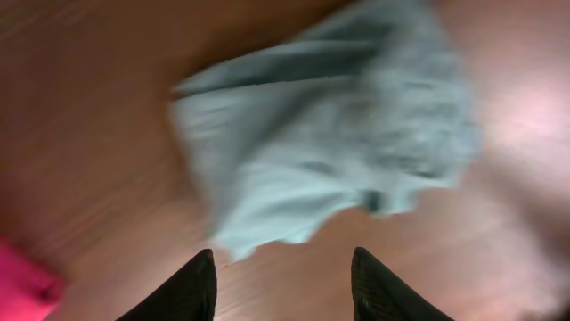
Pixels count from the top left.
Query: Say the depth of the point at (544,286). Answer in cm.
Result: 29.4 cm.
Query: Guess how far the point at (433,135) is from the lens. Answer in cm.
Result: 25.6 cm.
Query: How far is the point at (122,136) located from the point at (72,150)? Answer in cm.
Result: 5.0 cm.
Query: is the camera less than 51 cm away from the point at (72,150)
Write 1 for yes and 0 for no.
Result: 1
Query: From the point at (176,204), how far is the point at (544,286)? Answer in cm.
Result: 38.1 cm.
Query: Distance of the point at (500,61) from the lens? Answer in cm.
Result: 24.0 cm.
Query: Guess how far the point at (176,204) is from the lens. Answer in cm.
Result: 27.6 cm.
